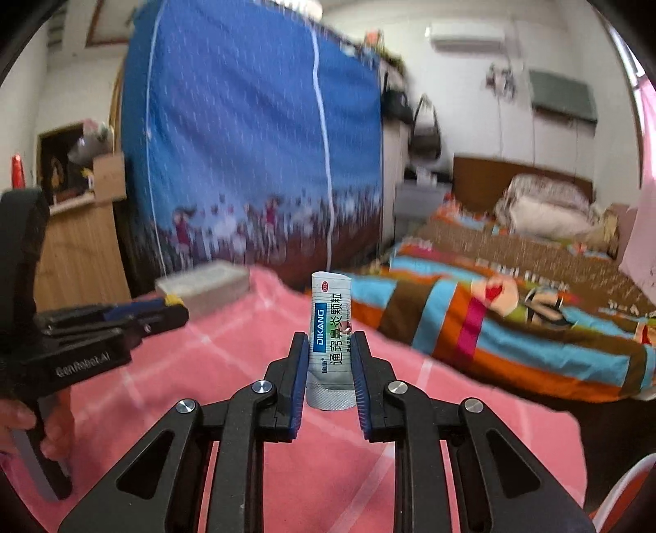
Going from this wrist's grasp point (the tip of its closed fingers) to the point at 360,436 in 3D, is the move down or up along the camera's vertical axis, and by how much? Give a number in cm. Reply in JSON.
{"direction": "down", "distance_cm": 7.4}

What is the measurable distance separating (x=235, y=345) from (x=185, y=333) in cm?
6.8

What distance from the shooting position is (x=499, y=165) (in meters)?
1.624

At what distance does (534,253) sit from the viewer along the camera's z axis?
912mm

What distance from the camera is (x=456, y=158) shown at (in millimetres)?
1871

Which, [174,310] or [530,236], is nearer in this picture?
[174,310]

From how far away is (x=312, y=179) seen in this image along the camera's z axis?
103.6 cm

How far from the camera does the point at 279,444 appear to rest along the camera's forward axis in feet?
0.452

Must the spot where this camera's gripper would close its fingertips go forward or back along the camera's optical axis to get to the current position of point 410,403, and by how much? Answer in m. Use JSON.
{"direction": "back", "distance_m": 0.062}

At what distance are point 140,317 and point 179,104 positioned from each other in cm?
74.3

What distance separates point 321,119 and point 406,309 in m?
0.967

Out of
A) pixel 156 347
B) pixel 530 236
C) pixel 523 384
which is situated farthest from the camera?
pixel 530 236

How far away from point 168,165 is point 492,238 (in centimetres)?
148.2

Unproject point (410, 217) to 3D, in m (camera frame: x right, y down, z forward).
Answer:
(0.685, -0.447, 1.911)

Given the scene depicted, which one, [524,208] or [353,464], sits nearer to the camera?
[353,464]

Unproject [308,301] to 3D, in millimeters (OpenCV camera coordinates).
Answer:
(-22, 36, 322)

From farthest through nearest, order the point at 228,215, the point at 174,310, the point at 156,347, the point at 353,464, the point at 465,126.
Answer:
1. the point at 465,126
2. the point at 228,215
3. the point at 156,347
4. the point at 174,310
5. the point at 353,464

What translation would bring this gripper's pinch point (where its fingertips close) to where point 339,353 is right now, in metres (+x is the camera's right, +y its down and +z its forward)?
(0.005, 0.001, -0.016)

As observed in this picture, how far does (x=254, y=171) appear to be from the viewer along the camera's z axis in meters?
0.810

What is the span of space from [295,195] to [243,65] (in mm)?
578

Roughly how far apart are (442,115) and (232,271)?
8.015 ft

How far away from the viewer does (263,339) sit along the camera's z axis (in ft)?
0.821

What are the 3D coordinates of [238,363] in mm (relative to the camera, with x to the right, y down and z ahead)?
(-80, 83, 213)

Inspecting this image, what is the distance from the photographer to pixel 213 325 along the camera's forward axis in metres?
0.269

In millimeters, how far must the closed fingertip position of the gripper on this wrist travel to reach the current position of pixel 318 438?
76

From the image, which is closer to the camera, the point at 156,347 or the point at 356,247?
the point at 156,347

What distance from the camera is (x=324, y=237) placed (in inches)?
47.06
